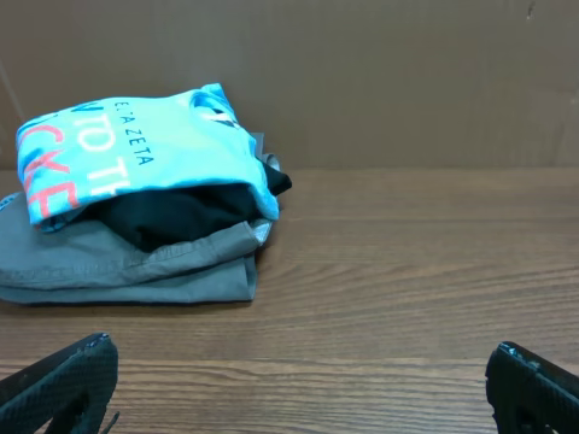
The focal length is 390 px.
> What's the straight distance from pixel [281, 105] over to pixel [466, 293]?
a: 59.9 cm b: 36.0 cm
b
> depth of pixel [249, 56]
a: 82.8 cm b: 53.3 cm
b
> Compare pixel [466, 293] with pixel [473, 183]: which one is closer to the camera?
a: pixel [466, 293] b: pixel [473, 183]
a
